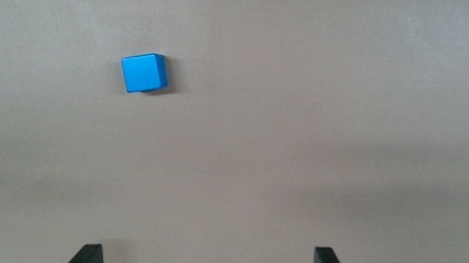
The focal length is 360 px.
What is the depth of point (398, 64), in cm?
53.2
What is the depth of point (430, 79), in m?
0.534
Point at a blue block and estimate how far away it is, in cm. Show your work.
Position in the image: (144, 70)
Edges: (142, 54), (147, 90)
Apparent size = √((147 - 142)² + (90 - 54)²) = 36 px
Physical size ≈ 5.0 cm
Distance = focal length × physical size / apparent size = 360 × 5.0 / 36 = 50.0 cm
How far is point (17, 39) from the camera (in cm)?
54.2
